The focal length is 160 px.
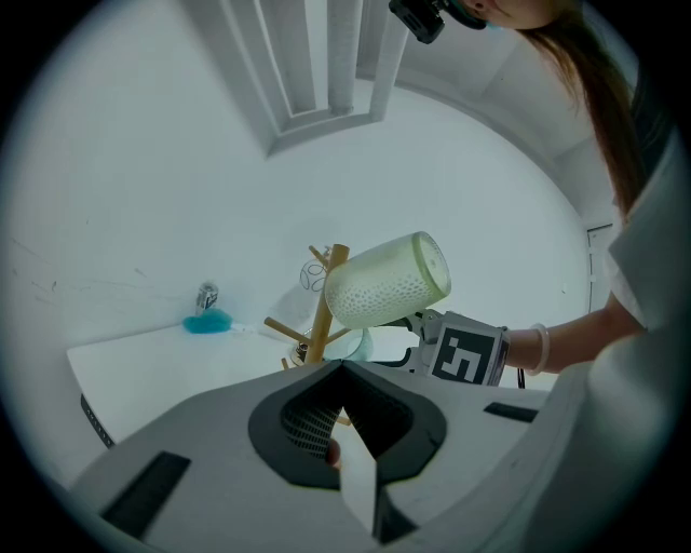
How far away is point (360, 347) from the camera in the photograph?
209 mm

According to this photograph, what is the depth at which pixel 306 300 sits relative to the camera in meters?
0.638

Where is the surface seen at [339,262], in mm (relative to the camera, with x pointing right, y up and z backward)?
(-6, 14, -185)

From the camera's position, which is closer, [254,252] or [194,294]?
[194,294]

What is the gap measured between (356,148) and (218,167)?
622 millimetres

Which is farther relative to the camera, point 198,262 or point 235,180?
point 235,180

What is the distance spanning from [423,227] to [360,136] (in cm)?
57.7

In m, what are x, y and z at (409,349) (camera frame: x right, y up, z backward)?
(0.085, -0.097, -0.196)

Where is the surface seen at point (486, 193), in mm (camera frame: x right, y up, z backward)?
(800, 463, -697)

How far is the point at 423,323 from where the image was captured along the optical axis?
182 millimetres

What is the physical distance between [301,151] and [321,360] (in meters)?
0.894

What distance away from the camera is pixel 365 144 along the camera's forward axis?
69.3 cm

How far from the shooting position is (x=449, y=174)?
2.280 ft

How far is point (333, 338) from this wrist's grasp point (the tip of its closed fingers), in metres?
0.094

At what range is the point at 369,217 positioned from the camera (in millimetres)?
666

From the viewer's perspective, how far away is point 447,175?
694 mm

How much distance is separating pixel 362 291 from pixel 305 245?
569mm

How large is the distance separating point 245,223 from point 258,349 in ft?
1.764

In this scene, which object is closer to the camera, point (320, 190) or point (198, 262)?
point (198, 262)

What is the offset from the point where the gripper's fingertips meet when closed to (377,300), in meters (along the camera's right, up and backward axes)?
(0.016, 0.034, -0.011)

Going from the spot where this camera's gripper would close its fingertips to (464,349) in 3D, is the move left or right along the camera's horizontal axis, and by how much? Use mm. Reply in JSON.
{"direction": "right", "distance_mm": 101}

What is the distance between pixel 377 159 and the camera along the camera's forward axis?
688 millimetres

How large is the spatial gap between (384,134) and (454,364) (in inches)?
40.34

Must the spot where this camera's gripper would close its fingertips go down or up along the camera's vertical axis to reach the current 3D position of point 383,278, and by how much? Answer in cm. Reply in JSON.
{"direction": "up", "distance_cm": 5.1}

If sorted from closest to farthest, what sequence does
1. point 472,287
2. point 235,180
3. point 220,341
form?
point 220,341, point 235,180, point 472,287

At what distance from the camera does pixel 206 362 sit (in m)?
0.323

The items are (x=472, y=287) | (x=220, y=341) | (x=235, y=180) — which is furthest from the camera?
(x=472, y=287)
